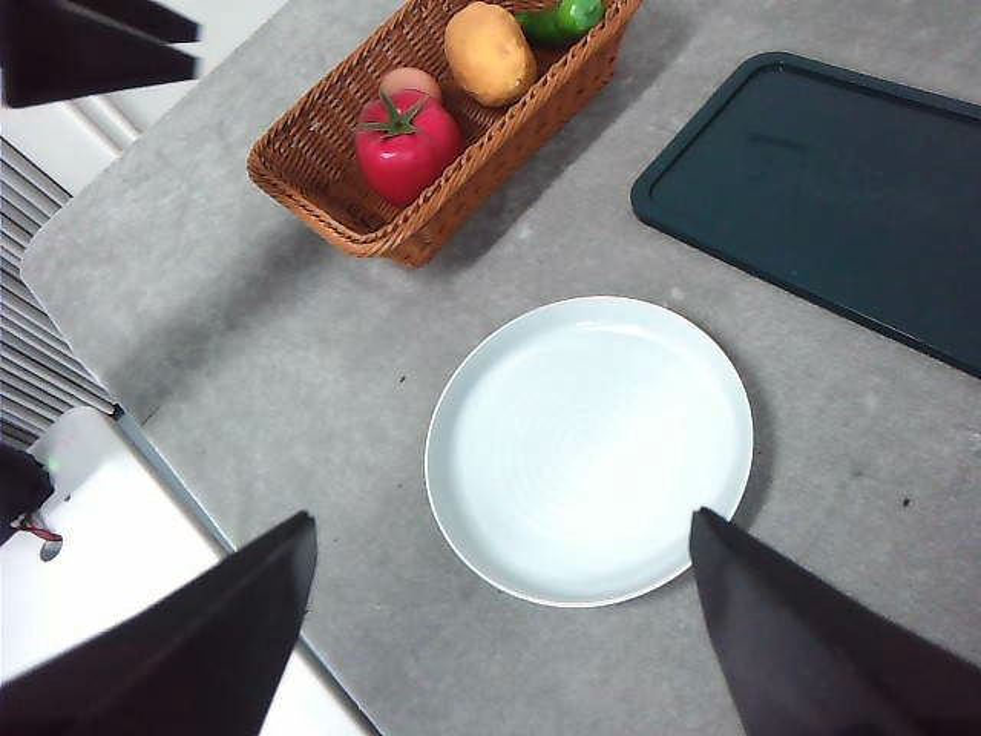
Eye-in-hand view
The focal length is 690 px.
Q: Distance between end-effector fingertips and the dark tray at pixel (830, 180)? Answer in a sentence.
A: The dark tray at pixel (830, 180) is located 39.2 centimeters from the end effector's fingertips.
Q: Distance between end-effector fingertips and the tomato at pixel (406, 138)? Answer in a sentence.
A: The tomato at pixel (406, 138) is located 40.1 centimeters from the end effector's fingertips.
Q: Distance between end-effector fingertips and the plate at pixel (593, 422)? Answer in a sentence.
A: The plate at pixel (593, 422) is located 28.3 centimeters from the end effector's fingertips.
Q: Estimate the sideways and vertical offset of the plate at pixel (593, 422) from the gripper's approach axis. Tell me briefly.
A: Shift 5.3 centimeters right and 10.4 centimeters down.
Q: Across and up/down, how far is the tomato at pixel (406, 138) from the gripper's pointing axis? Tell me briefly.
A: You'd move 6.5 centimeters left and 4.6 centimeters up.
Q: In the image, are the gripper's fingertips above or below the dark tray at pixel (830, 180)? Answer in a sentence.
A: The gripper's fingertips appear below the dark tray at pixel (830, 180) in the image.
